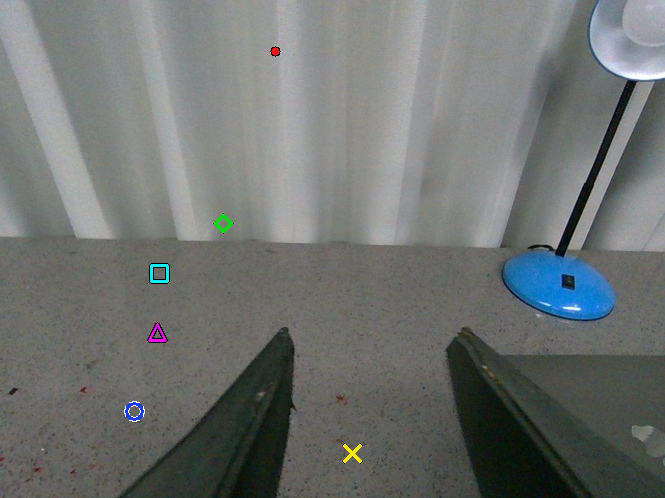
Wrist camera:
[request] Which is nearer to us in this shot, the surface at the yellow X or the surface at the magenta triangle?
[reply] surface at the yellow X
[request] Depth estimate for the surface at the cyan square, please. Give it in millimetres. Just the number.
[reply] 557
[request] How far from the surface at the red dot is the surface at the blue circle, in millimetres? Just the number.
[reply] 412
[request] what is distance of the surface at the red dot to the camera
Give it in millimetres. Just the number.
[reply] 484
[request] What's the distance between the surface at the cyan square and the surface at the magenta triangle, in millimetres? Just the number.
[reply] 122
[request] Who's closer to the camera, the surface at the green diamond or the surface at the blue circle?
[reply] surface at the blue circle
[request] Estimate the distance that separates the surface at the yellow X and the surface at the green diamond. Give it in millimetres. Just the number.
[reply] 405
